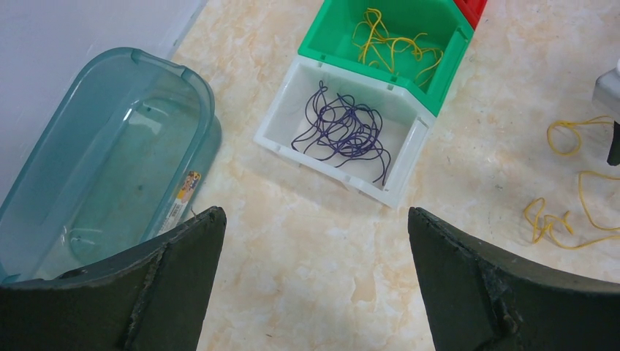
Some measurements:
**For a two-finger grasp, how wide is the white bin at pixel (407, 117)?
A) 188 mm B) 119 mm**
B)

**Depth reading at the teal plastic tub at pixel (433, 17)?
A) 1137 mm B) 660 mm C) 382 mm D) 1961 mm**
C)

**What is the true length of the white bin at pixel (407, 117), not its size in pixels?
A) 348 mm B) 668 mm C) 181 mm**
C)

